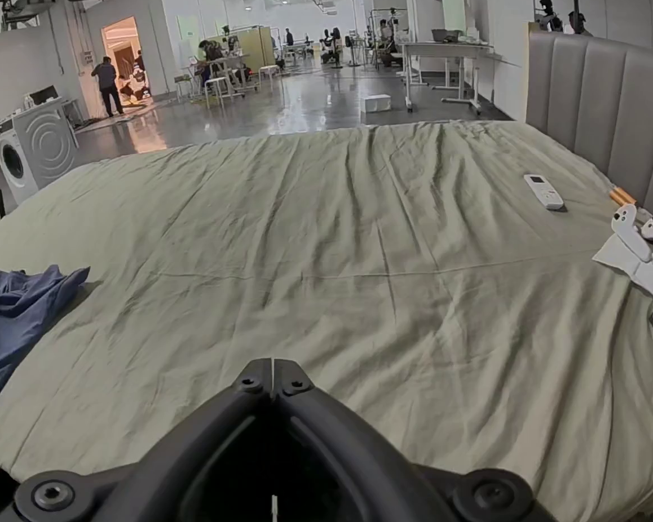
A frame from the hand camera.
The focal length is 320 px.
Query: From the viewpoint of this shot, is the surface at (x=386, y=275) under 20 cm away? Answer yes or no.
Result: no
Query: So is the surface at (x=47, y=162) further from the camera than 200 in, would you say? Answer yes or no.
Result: no
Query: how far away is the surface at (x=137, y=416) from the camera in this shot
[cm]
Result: 28.4 cm or so.
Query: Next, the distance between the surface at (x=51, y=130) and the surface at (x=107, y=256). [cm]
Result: About 257.1 cm apart.
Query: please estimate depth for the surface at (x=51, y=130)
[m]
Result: Approximately 1.867 m.
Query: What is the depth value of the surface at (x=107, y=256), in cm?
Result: That's 52.4 cm.
